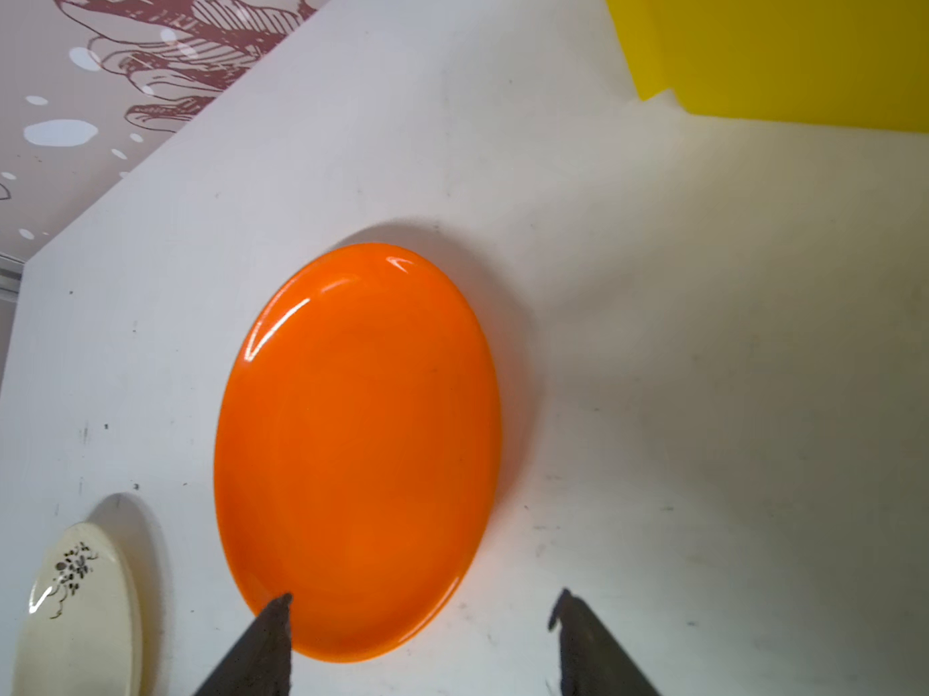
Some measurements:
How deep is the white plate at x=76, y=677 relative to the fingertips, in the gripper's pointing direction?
4.3 inches
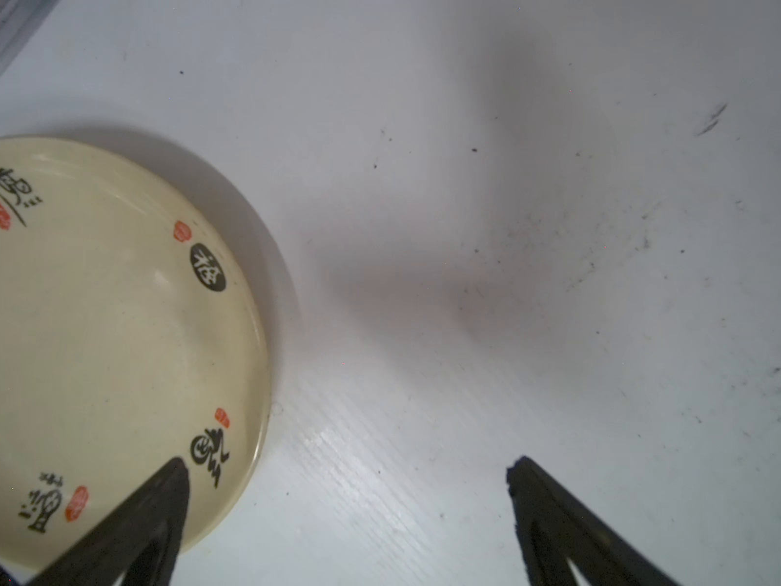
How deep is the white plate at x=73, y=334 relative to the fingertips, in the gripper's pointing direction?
1.9 inches
